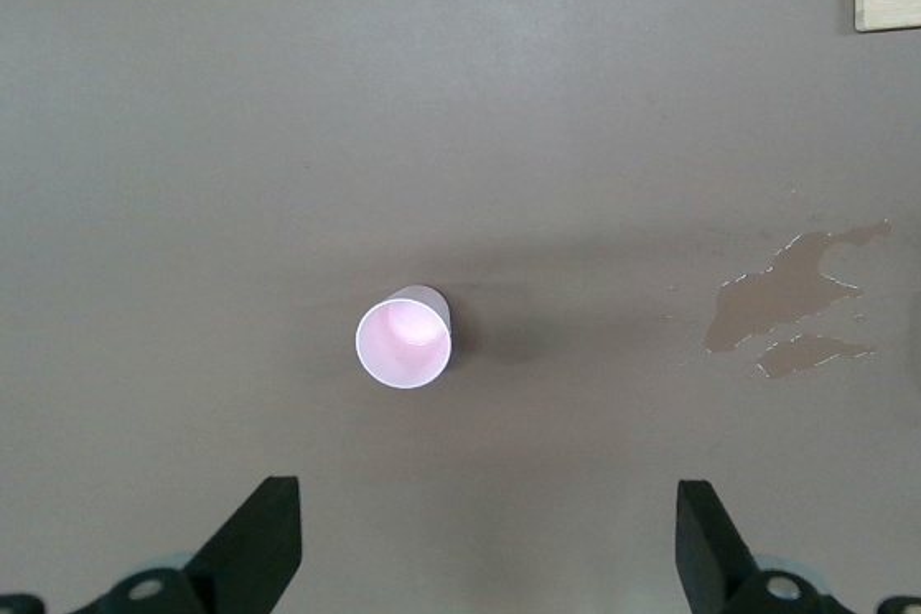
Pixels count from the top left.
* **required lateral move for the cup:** Left.
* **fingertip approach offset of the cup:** 42.2 cm.
